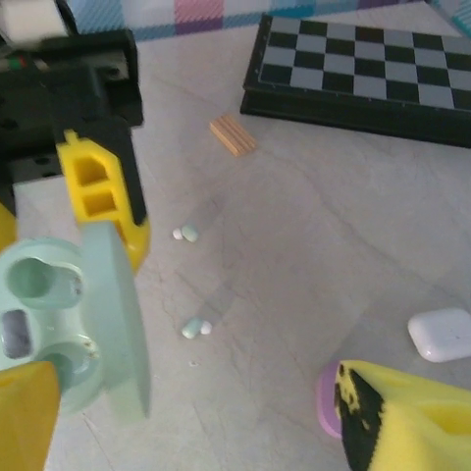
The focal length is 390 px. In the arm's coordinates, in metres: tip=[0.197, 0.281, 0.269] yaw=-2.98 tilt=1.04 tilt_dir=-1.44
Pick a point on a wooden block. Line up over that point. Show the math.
Wooden block: pixel (229, 131)
Where the gripper would land: (185, 456)
Error right in the image: about 0.055 m
Error up in the image: about 0.357 m
Image right, in the arm's axes = (cos(yaw), sin(yaw)) = (cos(-2.98), sin(-2.98)) = (-0.987, -0.161)
Image up, in the arm's axes = (-sin(yaw), cos(yaw)) = (0.161, -0.987)
Move = error right * image right + error up * image up = 0.055 * (-0.987, -0.161) + 0.357 * (0.161, -0.987) = (0.003, -0.361) m
Goal = tip + move = (0.197, 0.281) + (0.003, -0.361) = (0.200, -0.080) m
Distance to move = sqrt(0.003^2 + (-0.361)^2) = 0.361 m
Already lined up (within 0.02 m)? 0.361 >= 0.02, so no
